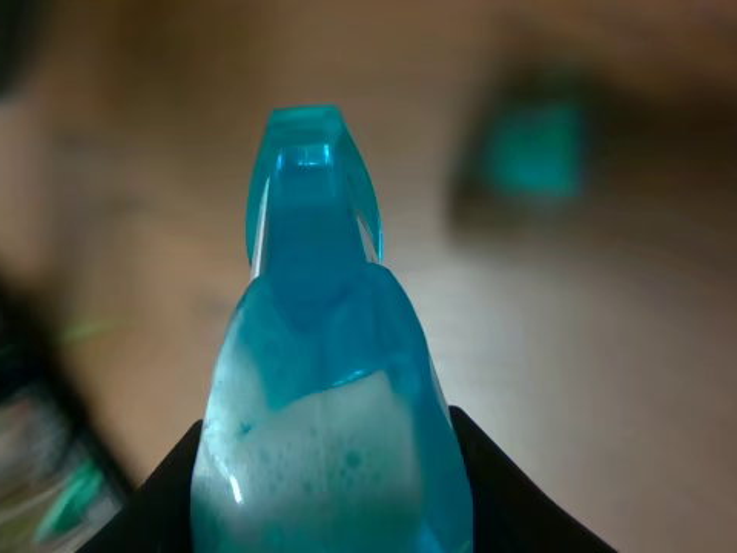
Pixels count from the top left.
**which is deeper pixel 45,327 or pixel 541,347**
pixel 45,327

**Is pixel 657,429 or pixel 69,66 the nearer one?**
pixel 657,429

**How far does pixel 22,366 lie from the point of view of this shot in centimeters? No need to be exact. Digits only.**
42

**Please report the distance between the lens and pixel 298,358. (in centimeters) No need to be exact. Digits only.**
7

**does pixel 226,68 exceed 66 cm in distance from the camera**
no

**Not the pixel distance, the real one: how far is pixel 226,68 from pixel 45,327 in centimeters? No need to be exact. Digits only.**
31

